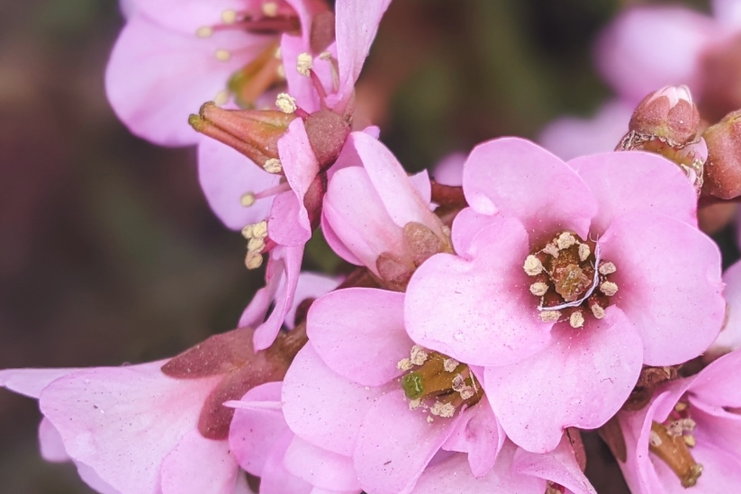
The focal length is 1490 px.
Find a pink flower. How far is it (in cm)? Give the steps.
Location: (567, 282)
Opposite edges: (448, 356), (694, 201)
Span in the image = sqrt((694 - 448)^2 + (356 - 201)^2) = 291 px
Actual span ≈ 2.0 cm
Depth = focal length * actual span / span in the image = 1490 * 2.0 / 291 = 10.2 cm
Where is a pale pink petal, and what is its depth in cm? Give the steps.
Location: (124, 421)
Opposite edges: (42, 412), (197, 421)
Span in the image = sqrt((197 - 42)^2 + (421 - 412)^2) = 155 px
Actual span ≈ 1.2 cm
Depth = focal length * actual span / span in the image = 1490 * 1.2 / 155 = 11.5 cm
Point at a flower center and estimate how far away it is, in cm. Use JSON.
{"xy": [570, 280], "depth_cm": 10.9}
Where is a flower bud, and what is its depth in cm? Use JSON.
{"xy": [669, 130], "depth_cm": 10.7}
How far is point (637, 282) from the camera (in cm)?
10.5
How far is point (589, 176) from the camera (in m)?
0.103
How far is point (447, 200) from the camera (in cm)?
11.3
